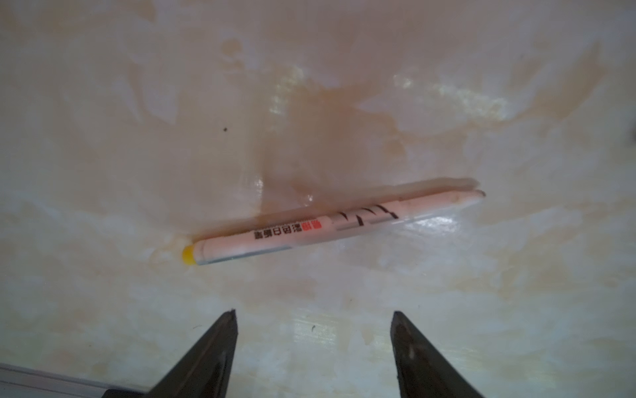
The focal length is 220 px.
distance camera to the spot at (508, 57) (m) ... 0.068
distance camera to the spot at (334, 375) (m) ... 0.164
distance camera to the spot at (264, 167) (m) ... 0.091
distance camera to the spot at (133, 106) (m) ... 0.084
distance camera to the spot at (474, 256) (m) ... 0.104
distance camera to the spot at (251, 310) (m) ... 0.136
